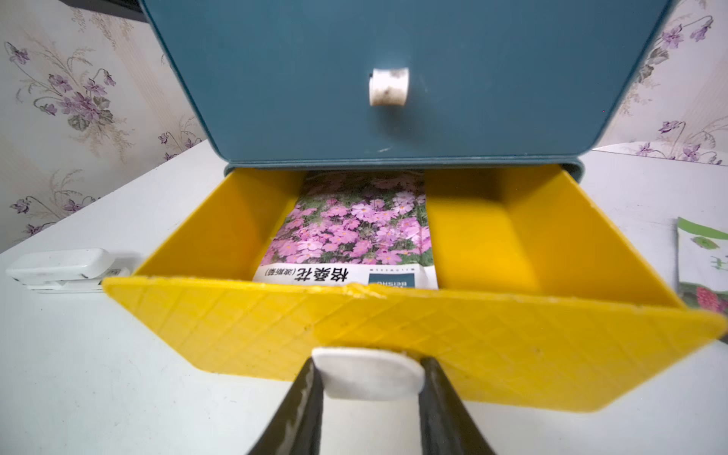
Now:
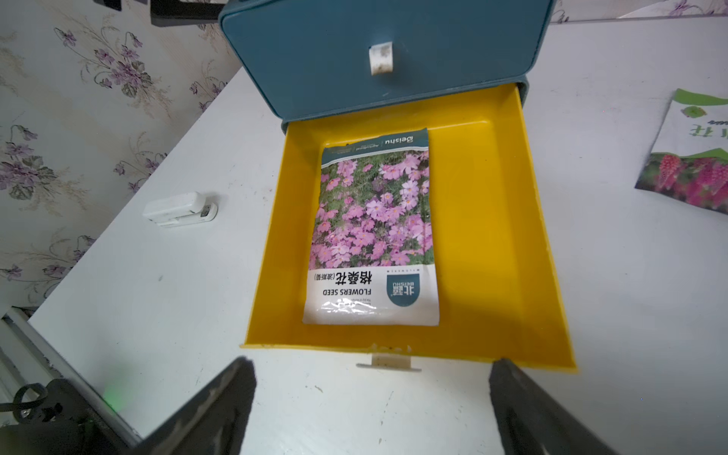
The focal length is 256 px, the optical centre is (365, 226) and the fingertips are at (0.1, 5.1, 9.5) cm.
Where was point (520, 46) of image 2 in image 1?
[583, 118]
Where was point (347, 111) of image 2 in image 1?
[324, 164]
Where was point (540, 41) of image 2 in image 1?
[608, 119]
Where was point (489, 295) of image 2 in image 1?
out of view
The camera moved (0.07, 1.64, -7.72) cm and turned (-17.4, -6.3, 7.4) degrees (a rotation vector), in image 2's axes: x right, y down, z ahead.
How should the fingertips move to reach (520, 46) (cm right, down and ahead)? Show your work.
Same point in image 1: (583, 118)
Lens distortion: small
Without the rotation = (583, 118) rotated by (17.4, 6.3, -7.4) degrees = (674, -59)
Parallax in x = 674 - 520 = 154 px
Pixels from centre = 674 - 365 = 309 px
Depth = (focal length · move right - pixels from centre · move ahead) / parallax = (256 · 0.07 - 309 · (-7.72)) / 154 = (17.92 - (-2385.48)) / 154 = 2403.4 / 154 = 15.6 cm
Right of the camera ≈ 9.5 cm
Down from the camera ≈ -10.3 cm
From the fingertips = (right, down, depth) - fingertips = (9.5, -10.3, 15.6) - (0.1, 5.1, 9.5) = (9.4, -15.4, 6.1) cm
If I closed now, would that point be between the fingertips? no
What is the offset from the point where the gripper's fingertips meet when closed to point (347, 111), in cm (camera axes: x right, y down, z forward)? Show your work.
Same point in image 1: (324, 164)
Lens distortion: small, but non-square pixels can throw off triangulation
Estimated depth ≈ 19.5 cm
Right of the camera ≈ -1.4 cm
Down from the camera ≈ -8.1 cm
From the fingertips = (right, down, depth) - fingertips = (-1.4, -8.1, 19.5) - (0.1, 5.1, 9.5) = (-1.5, -13.2, 10.0) cm
If I closed now, would that point be between the fingertips? no
